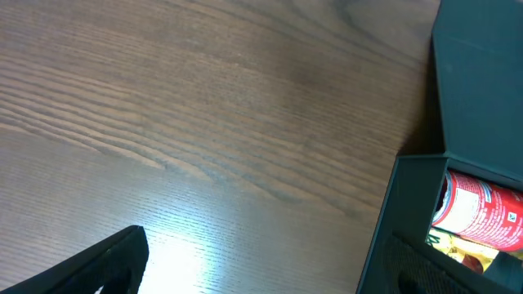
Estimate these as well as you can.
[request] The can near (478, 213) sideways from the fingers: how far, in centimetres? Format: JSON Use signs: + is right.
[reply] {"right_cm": 20.8}
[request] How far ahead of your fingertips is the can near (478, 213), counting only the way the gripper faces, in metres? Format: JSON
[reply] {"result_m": 0.129}
